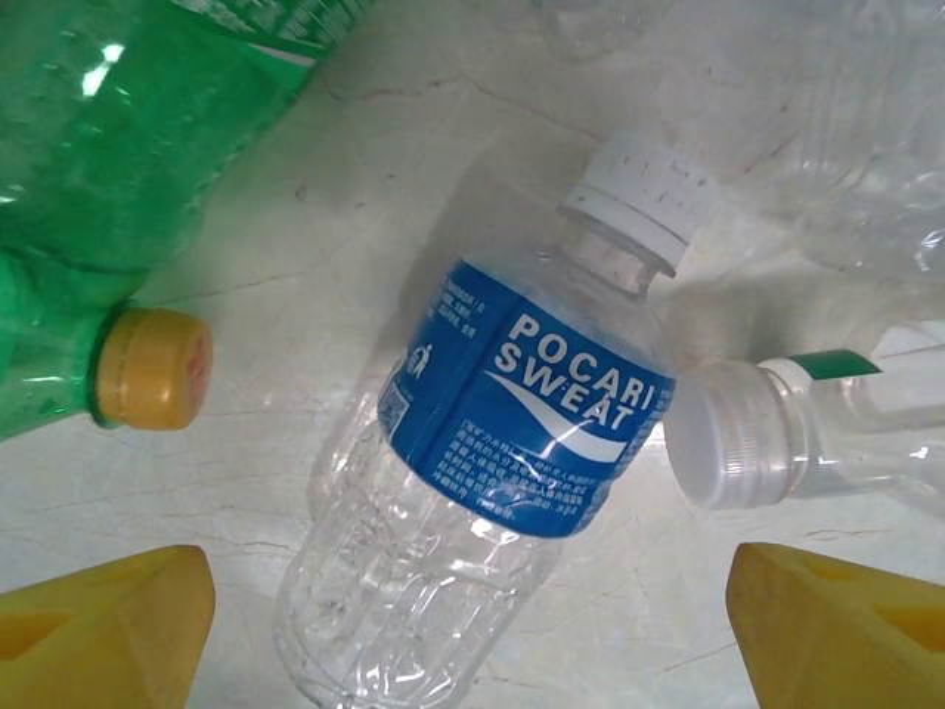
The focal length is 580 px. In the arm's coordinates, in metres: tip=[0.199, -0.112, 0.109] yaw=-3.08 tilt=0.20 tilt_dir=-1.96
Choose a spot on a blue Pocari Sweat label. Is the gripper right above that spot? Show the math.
Blue Pocari Sweat label: pixel (517, 401)
Where the gripper would land: (453, 477)
Gap right in the image: about 0.013 m
Gap up in the image: about 0.017 m
Image right, in the arm's axes = (cos(yaw), sin(yaw)) = (cos(-3.08), sin(-3.08)) = (-0.998, -0.062)
Image up, in the arm's axes = (-sin(yaw), cos(yaw)) = (0.062, -0.998)
Move = gap right * image right + gap up * image up = 0.013 * (-0.998, -0.062) + 0.017 * (0.062, -0.998) = (-0.012, -0.018) m
Target = tip + move = (0.199, -0.112) + (-0.012, -0.018) = (0.187, -0.130) m
Distance to move = sqrt((-0.012)^2 + (-0.018)^2) = 0.022 m
Lined up (within 0.02 m)? 0.022 >= 0.02, so no
